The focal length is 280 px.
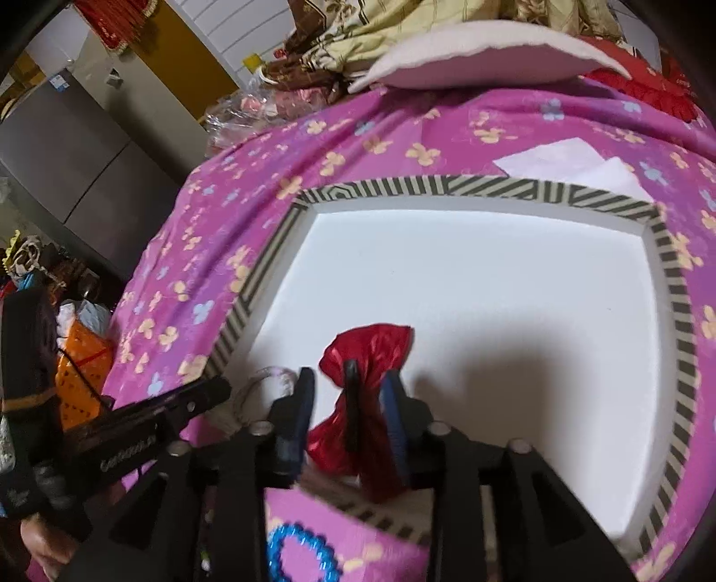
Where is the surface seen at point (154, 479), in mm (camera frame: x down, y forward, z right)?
(48, 51, -53)

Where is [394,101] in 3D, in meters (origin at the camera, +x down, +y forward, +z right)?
(-0.334, 0.350, 0.080)

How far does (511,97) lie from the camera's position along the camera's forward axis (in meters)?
0.228

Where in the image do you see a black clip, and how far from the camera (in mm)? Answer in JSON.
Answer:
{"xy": [352, 410], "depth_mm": 150}

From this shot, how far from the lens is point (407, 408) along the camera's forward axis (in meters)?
0.092

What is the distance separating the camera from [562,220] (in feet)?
0.510

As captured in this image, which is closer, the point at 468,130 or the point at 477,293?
the point at 477,293

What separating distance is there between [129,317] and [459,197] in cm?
61.4

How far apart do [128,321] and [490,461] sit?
628mm

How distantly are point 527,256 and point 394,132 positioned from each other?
0.257 m

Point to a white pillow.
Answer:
(483, 58)

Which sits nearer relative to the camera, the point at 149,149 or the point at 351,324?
the point at 351,324

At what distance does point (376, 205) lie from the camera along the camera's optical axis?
0.242 meters

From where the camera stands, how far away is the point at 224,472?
58 mm

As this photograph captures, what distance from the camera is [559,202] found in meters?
0.145

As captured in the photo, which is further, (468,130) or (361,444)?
(468,130)

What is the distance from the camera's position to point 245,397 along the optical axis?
21.2 centimetres

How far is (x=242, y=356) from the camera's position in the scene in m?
0.227

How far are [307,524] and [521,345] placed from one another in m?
0.181
